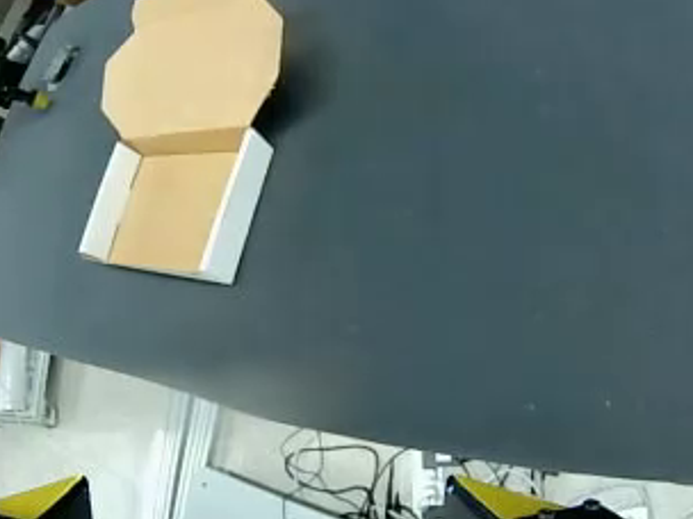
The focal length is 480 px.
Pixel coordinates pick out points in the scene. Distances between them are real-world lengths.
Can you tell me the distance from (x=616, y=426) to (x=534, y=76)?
280 mm

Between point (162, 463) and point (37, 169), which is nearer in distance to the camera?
point (37, 169)

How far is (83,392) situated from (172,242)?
4.493ft

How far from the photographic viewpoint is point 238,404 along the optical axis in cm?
38.8

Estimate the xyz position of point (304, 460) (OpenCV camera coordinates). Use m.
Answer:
(-0.095, 0.494, 1.105)

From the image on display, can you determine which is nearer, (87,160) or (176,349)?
(176,349)

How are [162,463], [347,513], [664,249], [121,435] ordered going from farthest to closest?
1. [121,435]
2. [162,463]
3. [347,513]
4. [664,249]

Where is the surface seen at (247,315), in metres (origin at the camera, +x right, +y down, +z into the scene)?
(-0.086, 0.048, 0.410)

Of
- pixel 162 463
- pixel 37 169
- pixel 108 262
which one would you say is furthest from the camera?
pixel 162 463

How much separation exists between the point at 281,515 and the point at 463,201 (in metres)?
0.947

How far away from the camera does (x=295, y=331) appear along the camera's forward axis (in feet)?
1.272

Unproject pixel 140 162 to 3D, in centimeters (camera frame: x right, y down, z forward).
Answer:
(-24.5, -12.4, 53.8)

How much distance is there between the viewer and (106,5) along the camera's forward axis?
745 mm

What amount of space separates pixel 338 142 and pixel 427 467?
81.6 cm

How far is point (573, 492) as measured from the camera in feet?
2.821

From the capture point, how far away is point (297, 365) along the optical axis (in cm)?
37.8

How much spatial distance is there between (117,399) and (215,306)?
1.249 meters

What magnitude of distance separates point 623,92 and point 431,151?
0.582 ft

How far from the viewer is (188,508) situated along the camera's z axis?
1111 millimetres

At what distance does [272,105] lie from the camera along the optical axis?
473 millimetres

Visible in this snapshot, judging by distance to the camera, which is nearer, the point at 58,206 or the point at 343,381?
the point at 343,381

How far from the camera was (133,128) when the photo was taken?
0.496 metres

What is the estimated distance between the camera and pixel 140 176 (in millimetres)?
531
